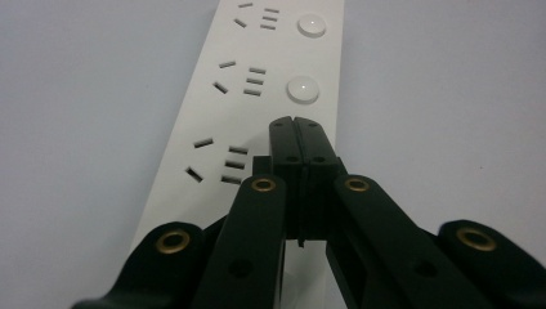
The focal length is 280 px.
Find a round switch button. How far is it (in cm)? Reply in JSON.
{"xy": [303, 88], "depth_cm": 12.8}
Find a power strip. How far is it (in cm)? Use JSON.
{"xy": [258, 97], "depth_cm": 12.6}
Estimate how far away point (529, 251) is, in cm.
13.5
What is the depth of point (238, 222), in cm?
6.3
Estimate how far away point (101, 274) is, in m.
0.115
